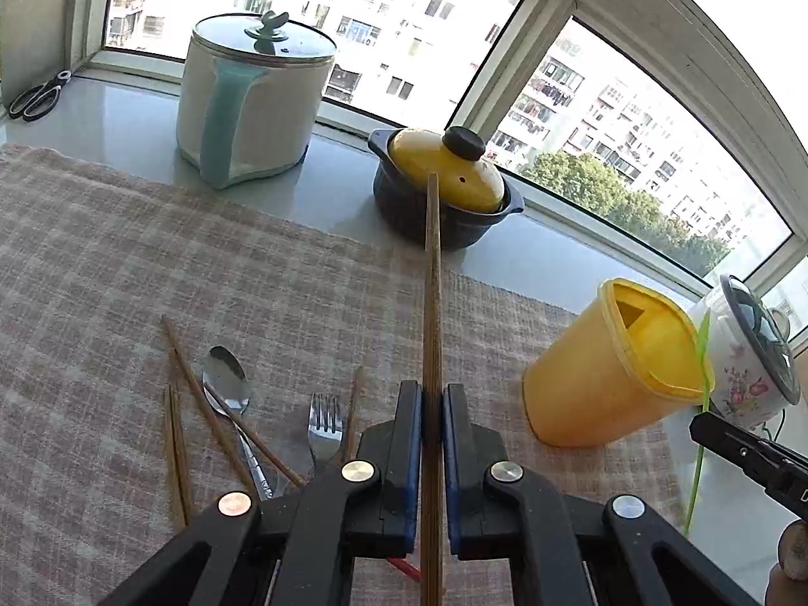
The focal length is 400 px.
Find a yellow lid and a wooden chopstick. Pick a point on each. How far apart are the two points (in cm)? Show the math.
Yellow lid: pixel (471, 183), depth ≈ 41.1 cm
Wooden chopstick: pixel (432, 286), depth ≈ 14.7 cm
Gap in the image plane ≈ 12.4 cm
Depth gap = 41.1 − 14.7 = 26.4 cm
Straight-line distance = √(gap in the image plane² + depth gap²) = √(12.4² + 26.4²) = 29.2 cm
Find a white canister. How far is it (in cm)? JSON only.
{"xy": [254, 78], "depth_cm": 28.7}
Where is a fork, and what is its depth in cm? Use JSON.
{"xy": [325, 408], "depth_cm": 28.1}
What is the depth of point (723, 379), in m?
0.476
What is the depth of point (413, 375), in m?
0.340
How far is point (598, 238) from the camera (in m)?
0.697
